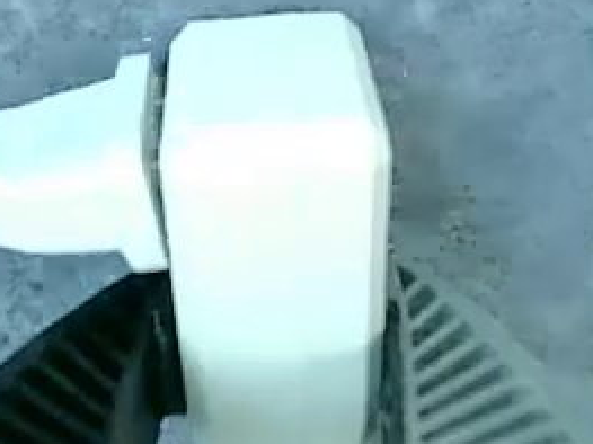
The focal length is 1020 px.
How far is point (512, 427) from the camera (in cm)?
9.6
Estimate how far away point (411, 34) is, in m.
0.12
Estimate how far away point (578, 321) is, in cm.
13.6
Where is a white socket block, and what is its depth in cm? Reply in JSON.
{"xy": [276, 136], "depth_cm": 9.8}
